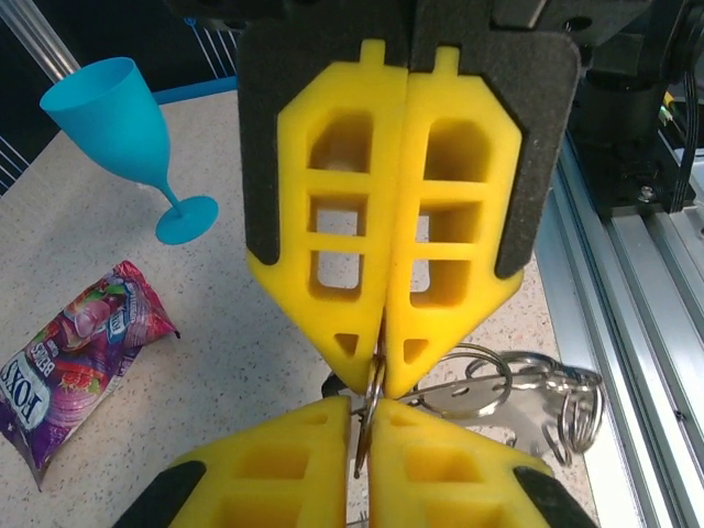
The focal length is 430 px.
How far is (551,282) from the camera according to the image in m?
0.33

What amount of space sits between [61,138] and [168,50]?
0.766ft

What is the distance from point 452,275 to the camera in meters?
0.09

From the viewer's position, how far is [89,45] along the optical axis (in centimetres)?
70.7

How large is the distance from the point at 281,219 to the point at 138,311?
1.044 ft

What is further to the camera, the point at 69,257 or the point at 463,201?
the point at 69,257

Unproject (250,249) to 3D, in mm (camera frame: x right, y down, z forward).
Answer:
(-18, -3, 76)

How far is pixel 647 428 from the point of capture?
24.8cm

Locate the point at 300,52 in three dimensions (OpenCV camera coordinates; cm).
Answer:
(-0.8, -3.2, 6.5)

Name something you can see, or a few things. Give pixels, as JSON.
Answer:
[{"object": "keyring", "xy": [528, 398]}]

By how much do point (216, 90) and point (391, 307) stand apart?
715mm

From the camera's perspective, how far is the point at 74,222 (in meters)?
0.53

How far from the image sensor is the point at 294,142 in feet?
0.23

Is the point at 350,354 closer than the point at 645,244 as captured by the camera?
Yes

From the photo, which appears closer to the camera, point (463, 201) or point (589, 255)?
point (463, 201)

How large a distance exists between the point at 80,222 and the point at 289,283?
56.0cm

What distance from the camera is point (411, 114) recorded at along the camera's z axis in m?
0.07

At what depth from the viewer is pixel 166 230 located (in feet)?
1.55
